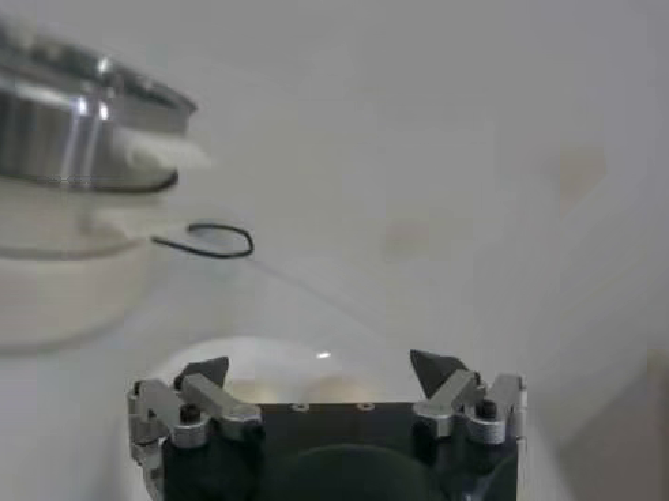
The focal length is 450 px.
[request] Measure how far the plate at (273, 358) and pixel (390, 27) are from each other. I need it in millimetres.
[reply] about 452 mm
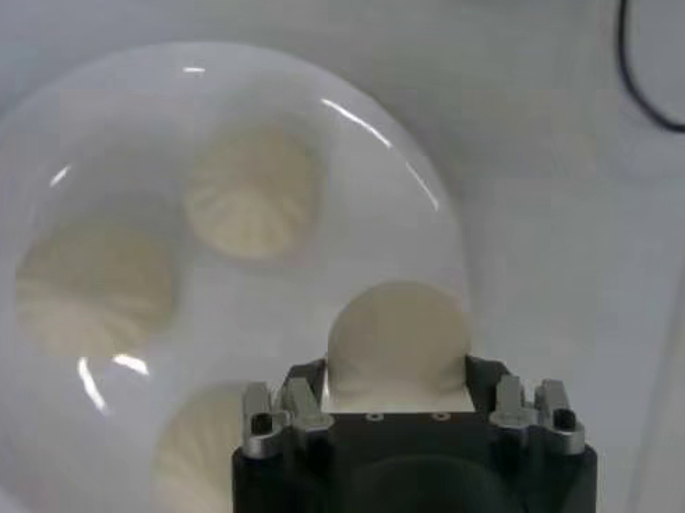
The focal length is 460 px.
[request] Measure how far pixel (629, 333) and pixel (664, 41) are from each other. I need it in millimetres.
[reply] about 239 mm
